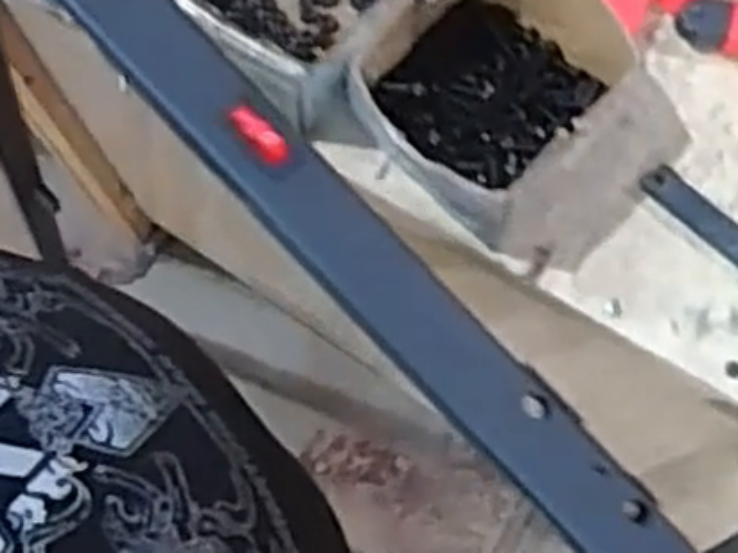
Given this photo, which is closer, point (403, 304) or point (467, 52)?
point (403, 304)

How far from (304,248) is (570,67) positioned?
422mm

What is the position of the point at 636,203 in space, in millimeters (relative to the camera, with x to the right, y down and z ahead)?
(176, -48, 776)

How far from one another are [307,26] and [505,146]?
166 millimetres

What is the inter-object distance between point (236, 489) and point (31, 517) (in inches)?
3.48

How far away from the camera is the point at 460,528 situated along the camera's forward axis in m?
1.44

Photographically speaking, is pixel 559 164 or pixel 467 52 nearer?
pixel 559 164

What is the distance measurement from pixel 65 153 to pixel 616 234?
0.65 m

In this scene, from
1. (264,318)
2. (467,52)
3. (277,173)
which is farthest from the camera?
(264,318)

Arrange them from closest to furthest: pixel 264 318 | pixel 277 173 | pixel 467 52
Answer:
1. pixel 277 173
2. pixel 467 52
3. pixel 264 318

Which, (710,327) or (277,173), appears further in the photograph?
(710,327)

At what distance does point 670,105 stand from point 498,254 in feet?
0.51

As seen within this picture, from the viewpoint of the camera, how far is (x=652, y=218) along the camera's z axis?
0.78m

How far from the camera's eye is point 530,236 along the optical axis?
2.514 ft

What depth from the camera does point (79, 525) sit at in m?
0.35

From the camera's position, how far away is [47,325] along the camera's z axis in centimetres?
41.3

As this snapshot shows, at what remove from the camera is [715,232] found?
76.6cm

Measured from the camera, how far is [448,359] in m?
0.41

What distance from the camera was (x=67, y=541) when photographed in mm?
343

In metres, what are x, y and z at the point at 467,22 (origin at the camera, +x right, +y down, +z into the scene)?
(0.066, -0.170, 0.792)

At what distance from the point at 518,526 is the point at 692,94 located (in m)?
0.76

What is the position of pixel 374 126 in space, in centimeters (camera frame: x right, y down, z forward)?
(0.3, -9.2, 72.4)

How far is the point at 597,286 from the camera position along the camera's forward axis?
2.467 ft
